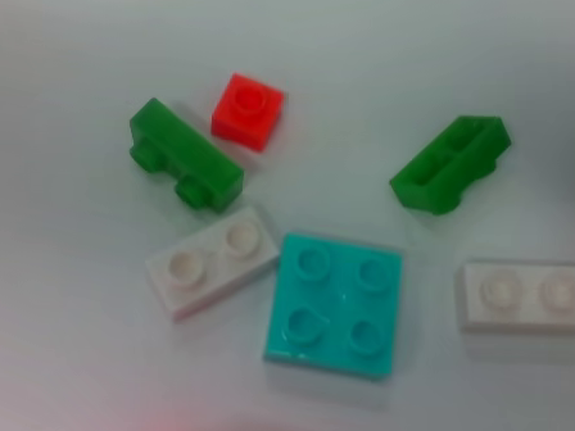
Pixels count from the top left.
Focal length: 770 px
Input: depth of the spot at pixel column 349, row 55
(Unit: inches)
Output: That's 9.2 in.
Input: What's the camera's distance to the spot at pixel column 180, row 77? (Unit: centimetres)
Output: Roughly 22.4 cm.
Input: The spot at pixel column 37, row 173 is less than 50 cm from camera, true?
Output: Yes.
